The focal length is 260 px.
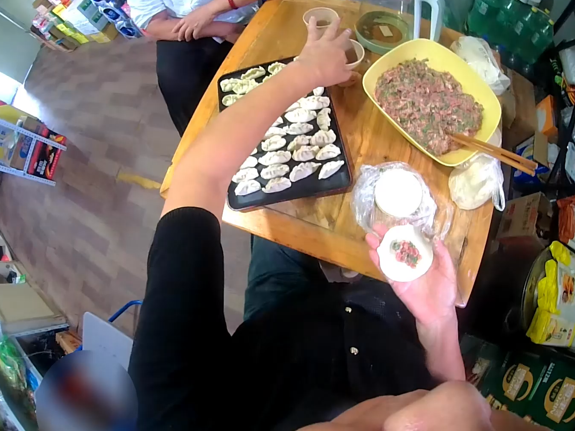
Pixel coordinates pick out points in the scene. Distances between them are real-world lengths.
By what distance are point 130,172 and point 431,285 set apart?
59.60 inches

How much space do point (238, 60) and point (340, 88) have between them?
25.5cm

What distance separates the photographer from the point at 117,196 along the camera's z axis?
1.290 m

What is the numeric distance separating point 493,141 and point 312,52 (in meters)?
0.409

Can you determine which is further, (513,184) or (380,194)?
(513,184)

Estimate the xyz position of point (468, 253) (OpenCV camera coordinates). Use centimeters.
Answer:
(34.3, 6.9, 41.0)

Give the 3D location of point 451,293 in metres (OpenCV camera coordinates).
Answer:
(0.218, 0.102, 0.291)

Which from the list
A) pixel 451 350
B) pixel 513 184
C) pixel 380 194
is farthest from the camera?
pixel 513 184

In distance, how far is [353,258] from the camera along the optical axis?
442 mm

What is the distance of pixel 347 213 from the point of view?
1.497 ft

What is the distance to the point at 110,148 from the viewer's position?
4.339ft

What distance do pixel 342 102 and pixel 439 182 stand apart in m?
0.248

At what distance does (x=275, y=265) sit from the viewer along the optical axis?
0.543 metres

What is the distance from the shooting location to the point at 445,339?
0.309 m

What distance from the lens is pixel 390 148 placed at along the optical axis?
1.498ft

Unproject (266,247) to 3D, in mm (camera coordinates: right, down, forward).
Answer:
(-46, 68, 561)

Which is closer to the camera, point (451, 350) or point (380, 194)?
point (451, 350)

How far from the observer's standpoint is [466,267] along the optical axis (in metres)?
0.407

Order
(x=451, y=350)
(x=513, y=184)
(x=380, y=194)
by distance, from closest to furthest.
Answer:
(x=451, y=350)
(x=380, y=194)
(x=513, y=184)

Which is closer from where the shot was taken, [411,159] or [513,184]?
[411,159]

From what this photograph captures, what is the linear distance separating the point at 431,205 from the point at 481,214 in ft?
0.419

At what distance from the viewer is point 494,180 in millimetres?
340

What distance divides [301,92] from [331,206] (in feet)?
0.670
